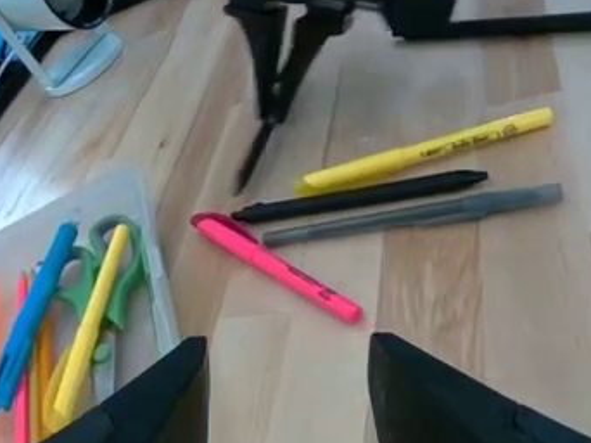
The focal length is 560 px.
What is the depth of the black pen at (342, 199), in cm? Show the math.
Real size ~ 14.5 cm
Endpoints: (232, 218), (488, 175)
Size in pixels = sqrt((488 - 232)**2 + (218 - 175)**2) = 260 px
Depth = focal length * real size / size in pixels = 560 * 14.5 / 260 = 31.2 cm
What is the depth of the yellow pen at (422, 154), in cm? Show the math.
Real size ~ 13.8 cm
Endpoints: (294, 191), (554, 117)
Size in pixels = sqrt((554 - 294)**2 + (191 - 117)**2) = 270 px
Depth = focal length * real size / size in pixels = 560 * 13.8 / 270 = 28.6 cm
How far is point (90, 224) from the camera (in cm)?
39.2
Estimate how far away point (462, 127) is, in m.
0.31
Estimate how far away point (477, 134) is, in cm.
29.3
